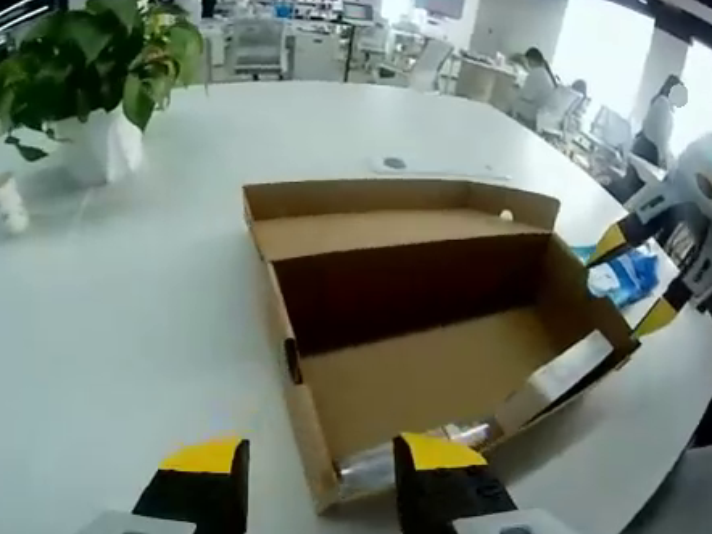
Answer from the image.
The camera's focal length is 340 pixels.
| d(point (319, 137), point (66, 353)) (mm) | 534 |
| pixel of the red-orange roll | Red-orange roll not visible. |
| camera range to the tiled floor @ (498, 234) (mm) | Can't see any tiled floor. |
